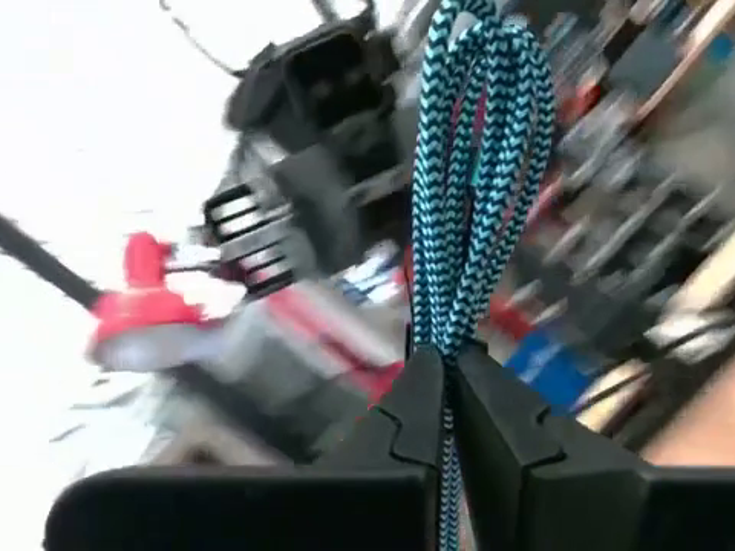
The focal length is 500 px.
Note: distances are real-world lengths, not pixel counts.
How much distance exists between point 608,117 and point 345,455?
2356 mm

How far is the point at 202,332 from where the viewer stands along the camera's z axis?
19.47 inches

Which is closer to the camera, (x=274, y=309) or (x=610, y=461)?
(x=610, y=461)

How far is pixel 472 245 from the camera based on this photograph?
9.7 centimetres

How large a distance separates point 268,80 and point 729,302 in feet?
1.898

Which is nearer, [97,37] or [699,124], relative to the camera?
[97,37]

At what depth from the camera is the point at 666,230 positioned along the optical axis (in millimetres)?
2049

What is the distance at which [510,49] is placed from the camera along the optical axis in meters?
0.088

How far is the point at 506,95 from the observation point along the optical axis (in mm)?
90

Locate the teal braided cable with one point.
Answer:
[472, 146]

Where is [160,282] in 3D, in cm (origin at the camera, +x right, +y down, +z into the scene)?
(-20.2, 0.7, 49.5)

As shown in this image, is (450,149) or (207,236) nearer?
(450,149)

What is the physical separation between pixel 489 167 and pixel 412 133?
16.2 cm

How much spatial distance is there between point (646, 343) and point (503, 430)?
1.921 feet

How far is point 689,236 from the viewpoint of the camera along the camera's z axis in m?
1.999

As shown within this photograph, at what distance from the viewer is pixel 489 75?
0.297ft

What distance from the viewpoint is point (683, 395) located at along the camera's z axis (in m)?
0.540

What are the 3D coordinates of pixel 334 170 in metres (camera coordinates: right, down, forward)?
(-0.015, -0.051, 0.241)
